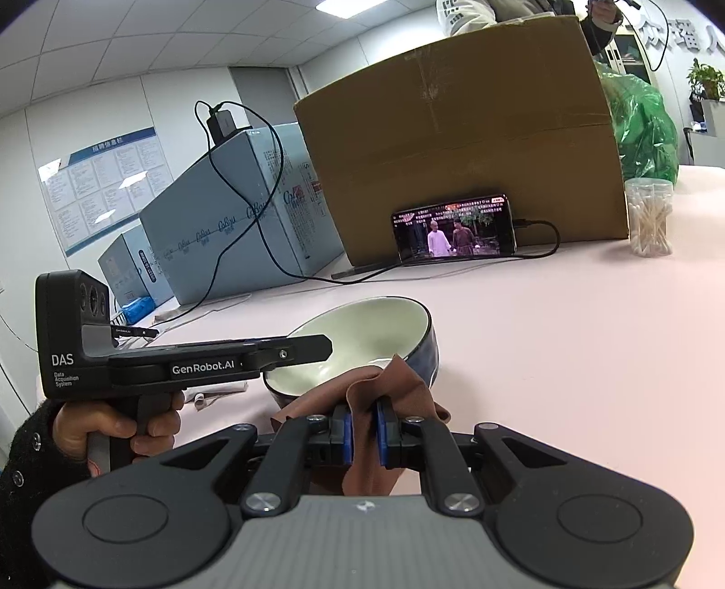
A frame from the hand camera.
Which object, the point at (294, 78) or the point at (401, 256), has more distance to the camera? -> point at (294, 78)
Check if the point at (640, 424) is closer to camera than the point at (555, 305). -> yes
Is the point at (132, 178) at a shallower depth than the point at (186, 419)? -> no
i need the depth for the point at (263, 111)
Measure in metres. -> 3.260
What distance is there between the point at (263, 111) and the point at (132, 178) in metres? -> 1.844
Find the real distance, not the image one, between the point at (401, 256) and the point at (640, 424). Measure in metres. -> 0.383
